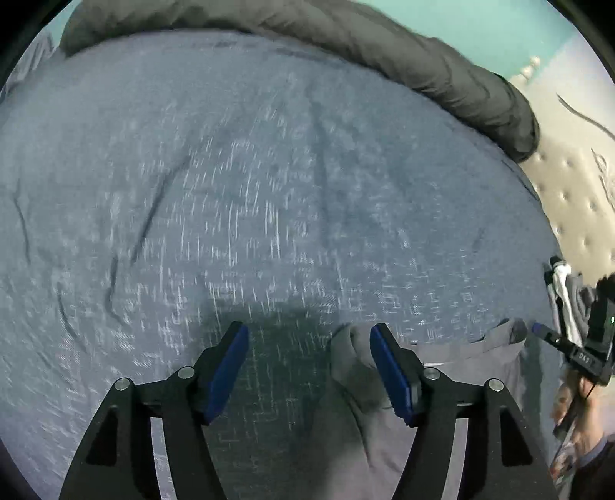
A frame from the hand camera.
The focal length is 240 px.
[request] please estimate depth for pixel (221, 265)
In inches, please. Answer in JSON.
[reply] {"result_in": 6}
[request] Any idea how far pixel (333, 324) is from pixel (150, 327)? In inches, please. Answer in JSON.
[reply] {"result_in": 5}
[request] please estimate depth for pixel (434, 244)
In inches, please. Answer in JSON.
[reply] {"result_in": 10}
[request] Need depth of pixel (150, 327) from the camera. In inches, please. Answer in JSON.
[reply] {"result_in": 5}
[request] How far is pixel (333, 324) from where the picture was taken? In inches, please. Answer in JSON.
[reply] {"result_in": 7}
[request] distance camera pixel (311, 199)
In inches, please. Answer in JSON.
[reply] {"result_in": 8}
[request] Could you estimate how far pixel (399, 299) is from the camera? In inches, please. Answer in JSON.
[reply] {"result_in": 8}
